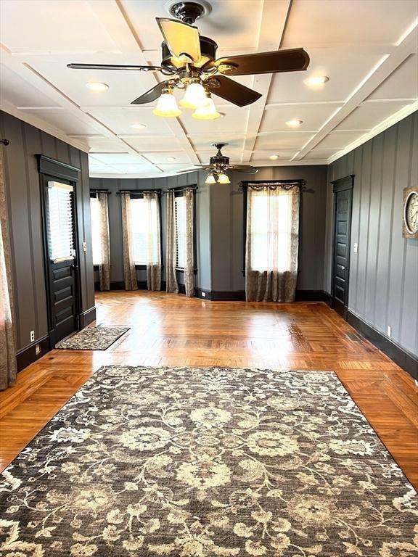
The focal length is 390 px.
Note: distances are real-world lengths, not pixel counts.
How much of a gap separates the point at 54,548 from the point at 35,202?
143 inches

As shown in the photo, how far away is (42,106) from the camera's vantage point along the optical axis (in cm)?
388

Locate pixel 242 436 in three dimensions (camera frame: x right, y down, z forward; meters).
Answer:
(0.24, 1.15, 2.81)

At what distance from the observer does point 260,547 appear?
184 cm

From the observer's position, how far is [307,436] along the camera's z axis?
281 cm

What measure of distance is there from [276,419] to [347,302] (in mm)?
3658

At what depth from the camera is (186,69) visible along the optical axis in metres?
2.05

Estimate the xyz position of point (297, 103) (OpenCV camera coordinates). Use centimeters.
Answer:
(86, -171, 379)

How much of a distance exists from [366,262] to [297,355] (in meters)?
1.79

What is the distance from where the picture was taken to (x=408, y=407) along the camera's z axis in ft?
10.6

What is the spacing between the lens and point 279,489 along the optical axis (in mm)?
2248

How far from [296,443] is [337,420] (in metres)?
0.50

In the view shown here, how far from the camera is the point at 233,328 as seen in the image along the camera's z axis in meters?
5.86

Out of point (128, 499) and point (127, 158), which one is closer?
point (128, 499)

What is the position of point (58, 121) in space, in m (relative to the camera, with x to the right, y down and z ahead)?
(-1.73, -1.81, 4.46)

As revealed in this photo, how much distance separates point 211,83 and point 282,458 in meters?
2.37

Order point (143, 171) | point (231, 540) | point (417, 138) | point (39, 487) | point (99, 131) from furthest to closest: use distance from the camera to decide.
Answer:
point (143, 171) > point (99, 131) > point (417, 138) > point (39, 487) > point (231, 540)

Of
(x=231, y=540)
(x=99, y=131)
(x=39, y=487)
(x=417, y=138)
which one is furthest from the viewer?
(x=99, y=131)

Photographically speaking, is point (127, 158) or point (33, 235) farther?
point (127, 158)

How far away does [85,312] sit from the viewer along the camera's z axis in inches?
236

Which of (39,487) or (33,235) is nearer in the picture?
(39,487)

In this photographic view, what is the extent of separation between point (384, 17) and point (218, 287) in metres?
6.05

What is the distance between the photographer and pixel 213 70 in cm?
214
